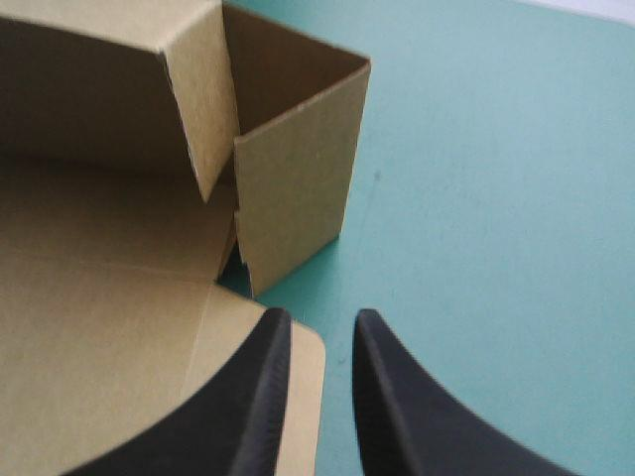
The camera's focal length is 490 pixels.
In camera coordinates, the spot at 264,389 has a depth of 8.2 centimetres.
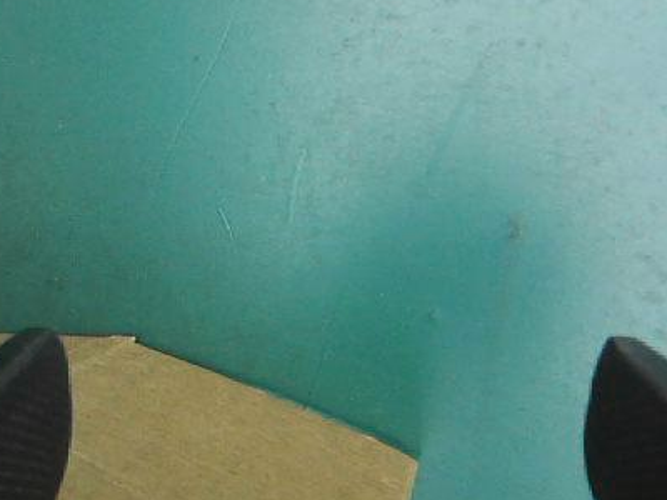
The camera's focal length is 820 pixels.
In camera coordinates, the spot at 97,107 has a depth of 28.3 centimetres.
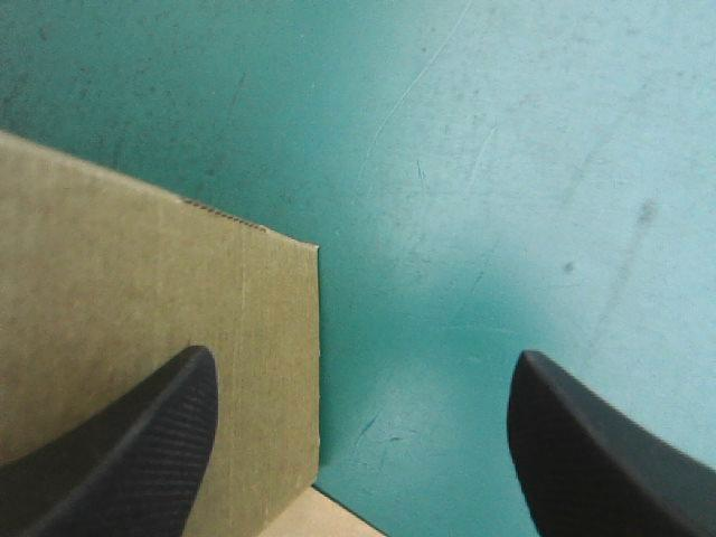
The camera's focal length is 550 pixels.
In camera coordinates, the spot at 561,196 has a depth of 24.0 centimetres.
